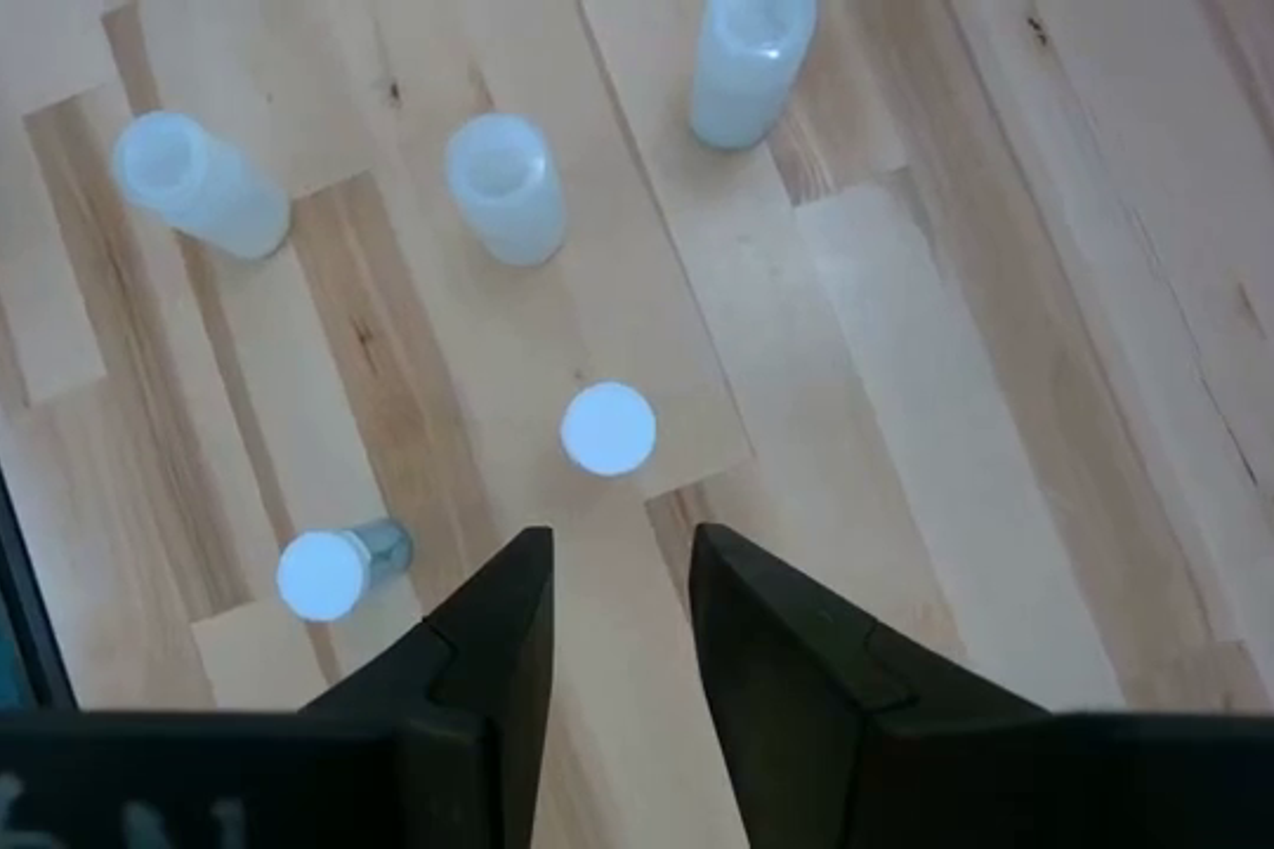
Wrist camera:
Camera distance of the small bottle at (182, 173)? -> 0.234 m
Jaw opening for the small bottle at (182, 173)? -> 0.031 m
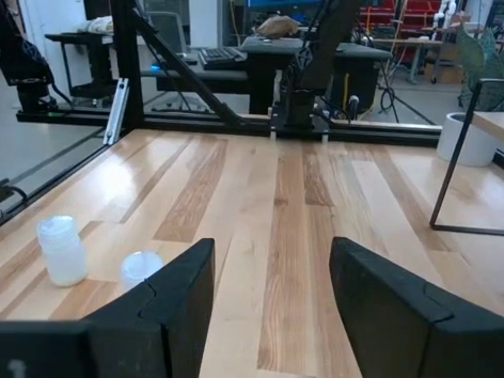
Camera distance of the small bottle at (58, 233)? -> 0.301 m
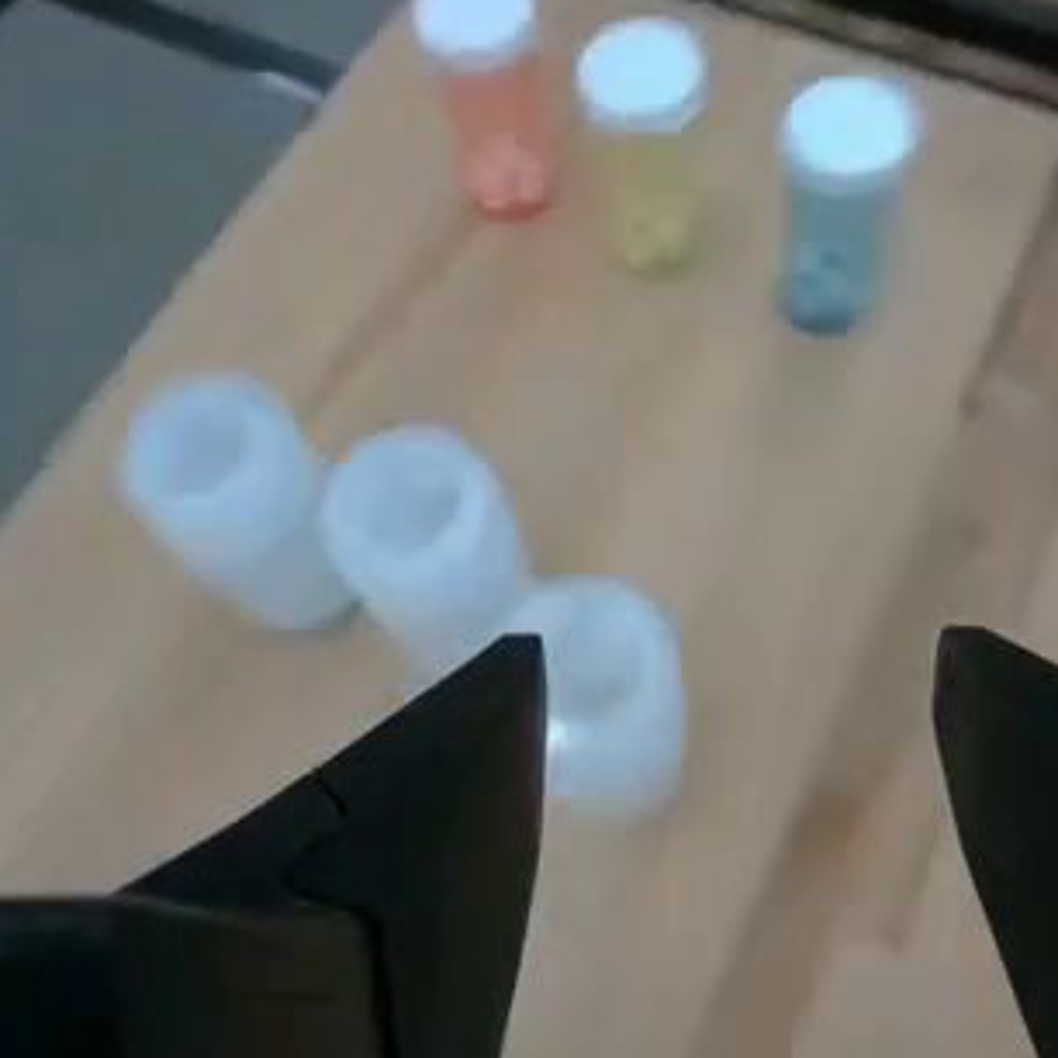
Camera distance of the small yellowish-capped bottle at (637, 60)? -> 0.235 m
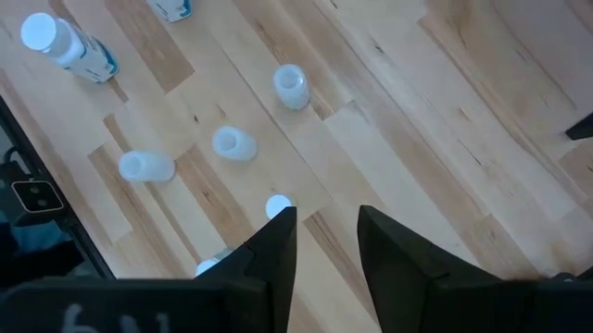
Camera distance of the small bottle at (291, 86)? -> 0.302 m
